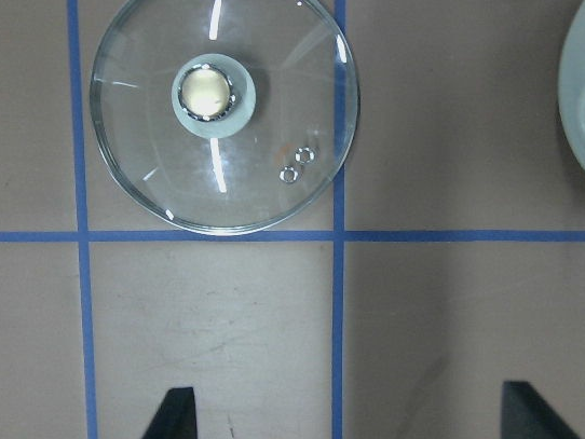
> Find the depth of the surface at (426, 147). Measure in millimeters. Roughly is fine.
Approx. 444 mm
> How far away does the surface at (18, 434) sit from the point where this was shot? Measure in millimeters. Roughly is fine.
Approx. 505 mm
> What's the distance to the surface at (309, 214) from the camera position? Measure in millimeters. Roughly is fine.
Approx. 459 mm
> How much distance separates the camera from the surface at (399, 223)? Measure in millimeters. Roughly is fine.
Approx. 454 mm
> How far does the surface at (512, 163) lie from the point of view of this shot? Measure in millimeters. Roughly is fine.
Approx. 440 mm
> Need depth of the surface at (464, 38) from the camera. Measure in millimeters. Roughly is fine.
Approx. 430 mm
> Quick one: depth of the surface at (475, 378)? Measure in millimeters. Roughly is fine.
Approx. 466 mm
